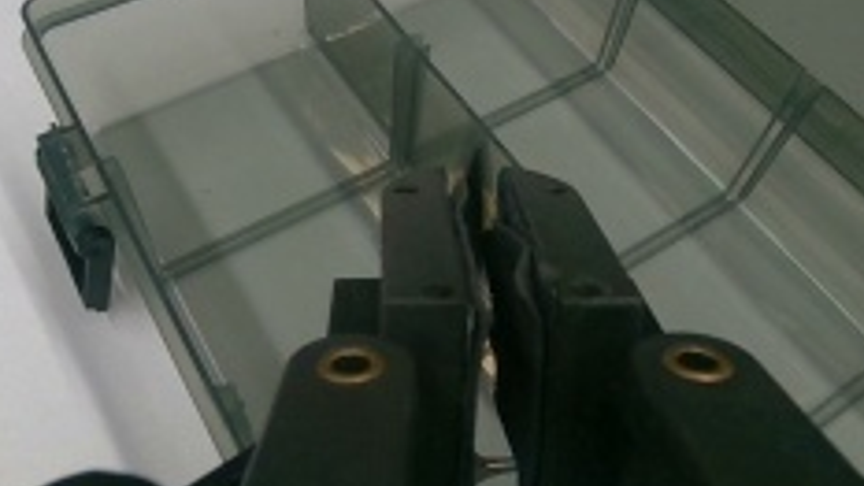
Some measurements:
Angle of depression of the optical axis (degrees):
59
